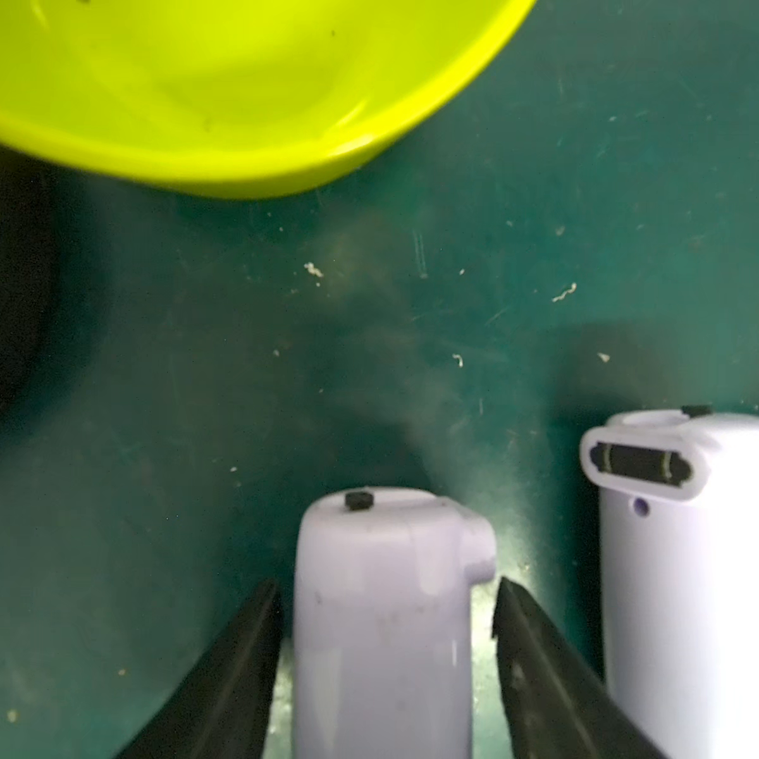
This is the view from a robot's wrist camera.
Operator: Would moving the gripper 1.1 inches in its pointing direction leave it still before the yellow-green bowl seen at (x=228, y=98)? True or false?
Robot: True.
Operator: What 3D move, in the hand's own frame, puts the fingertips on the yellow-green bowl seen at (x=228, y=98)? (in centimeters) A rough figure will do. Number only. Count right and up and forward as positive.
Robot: [-4, 10, 5]
